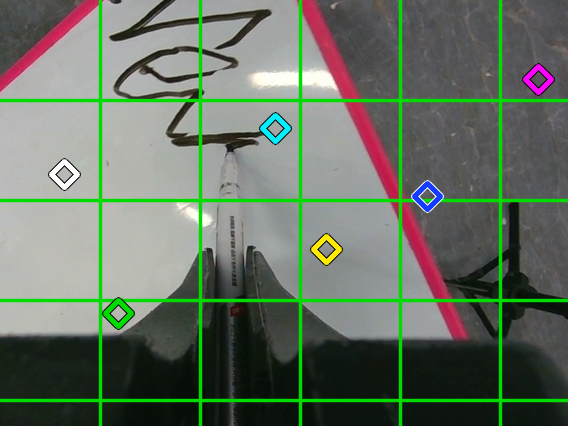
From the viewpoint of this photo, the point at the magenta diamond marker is 49.3 cm away.
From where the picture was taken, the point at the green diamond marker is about 23.8 cm away.
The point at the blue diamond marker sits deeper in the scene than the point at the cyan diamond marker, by 26.8 cm.
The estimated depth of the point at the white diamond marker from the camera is 21.5 cm.
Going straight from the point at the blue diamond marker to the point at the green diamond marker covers 32.6 cm.
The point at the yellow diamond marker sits 18.5 cm from the camera.
